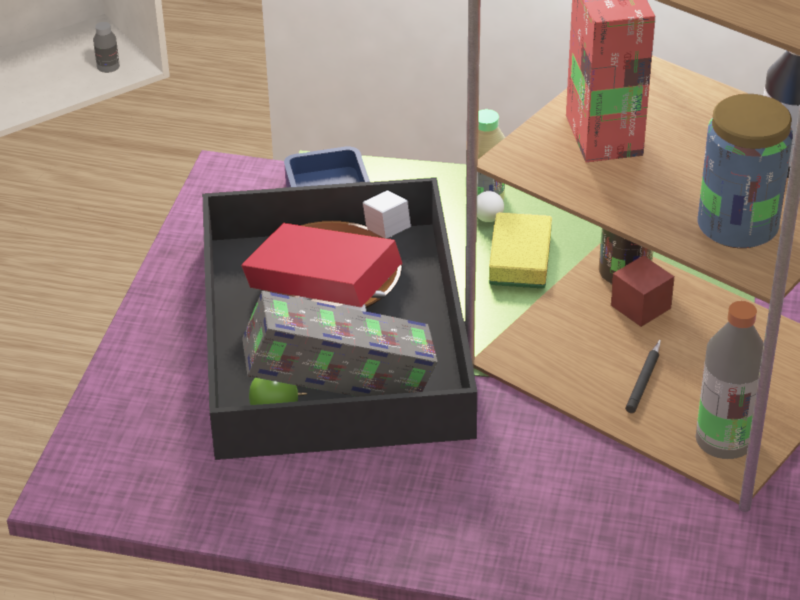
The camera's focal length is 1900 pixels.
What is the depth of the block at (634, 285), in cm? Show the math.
Physical size ~ 8.3 cm
Edges: (615, 272), (668, 309)
Apparent size = sqrt((668 - 615)**2 + (309 - 272)**2) = 65 px
Distance from the camera = focal length * physical size / apparent size = 1900 * 8.3 / 65 = 242.6 cm
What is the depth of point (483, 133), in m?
2.44
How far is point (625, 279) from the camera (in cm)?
229.4
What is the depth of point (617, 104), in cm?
202.7
